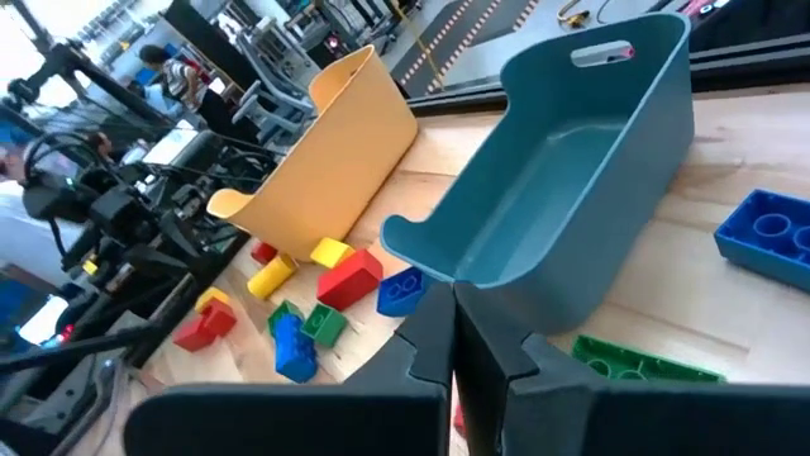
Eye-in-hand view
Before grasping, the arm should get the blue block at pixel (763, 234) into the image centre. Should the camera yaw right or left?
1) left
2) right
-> 2) right
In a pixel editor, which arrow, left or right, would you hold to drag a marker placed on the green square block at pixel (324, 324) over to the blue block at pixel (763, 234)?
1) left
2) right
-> 2) right
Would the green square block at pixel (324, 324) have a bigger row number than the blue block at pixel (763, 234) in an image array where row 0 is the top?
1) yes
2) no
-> 1) yes
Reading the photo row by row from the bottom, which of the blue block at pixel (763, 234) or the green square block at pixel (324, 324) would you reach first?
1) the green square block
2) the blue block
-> 1) the green square block
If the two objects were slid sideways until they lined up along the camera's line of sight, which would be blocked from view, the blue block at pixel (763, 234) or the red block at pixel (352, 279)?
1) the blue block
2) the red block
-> 2) the red block
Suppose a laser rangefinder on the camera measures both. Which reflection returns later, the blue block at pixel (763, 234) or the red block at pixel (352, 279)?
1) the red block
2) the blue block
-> 1) the red block
